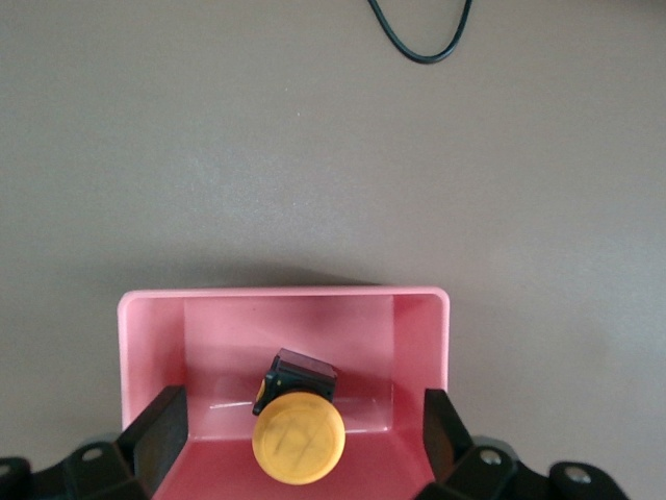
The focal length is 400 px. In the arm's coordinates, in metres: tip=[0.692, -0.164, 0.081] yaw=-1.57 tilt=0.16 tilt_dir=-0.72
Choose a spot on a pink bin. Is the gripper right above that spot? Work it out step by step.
Pink bin: pixel (417, 313)
Spot straight below the gripper: (308, 390)
Error right in the image ≈ 0.060 m
Error up in the image ≈ 0.026 m
Image right, in the arm's axes = (cos(yaw), sin(yaw)) = (cos(-1.57), sin(-1.57)) = (0.001, -1.000)
Image up, in the arm's axes = (-sin(yaw), cos(yaw)) = (1.000, 0.001)
Move = error right × image right + error up × image up = 0.060 × (0.001, -1.000) + 0.026 × (1.000, 0.001) = (0.026, -0.060) m
Target = tip + move = (0.692, -0.164) + (0.026, -0.060) = (0.718, -0.224) m
Length of the move = √(0.026² + (-0.060)²) = 0.065 m
Lined up (within 0.02 m)? 0.065 ≥ 0.02, so no
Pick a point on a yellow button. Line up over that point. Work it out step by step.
Yellow button: pixel (300, 436)
Spot straight below the gripper: (308, 390)
Error right in the image ≈ -0.004 m
Error up in the image ≈ -0.017 m
Image right, in the arm's axes = (cos(yaw), sin(yaw)) = (cos(-1.57), sin(-1.57)) = (0.001, -1.000)
Image up, in the arm's axes = (-sin(yaw), cos(yaw)) = (1.000, 0.001)
Move = error right × image right + error up × image up = -0.004 × (0.001, -1.000) + (-0.017) × (1.000, 0.001) = (-0.017, 0.004) m
Target = tip + move = (0.692, -0.164) + (-0.017, 0.004) = (0.675, -0.160) m
Length of the move = √((-0.017)² + 0.004²) = 0.017 m
Lined up already (within 0.02 m)? 0.017 < 0.02, so yes
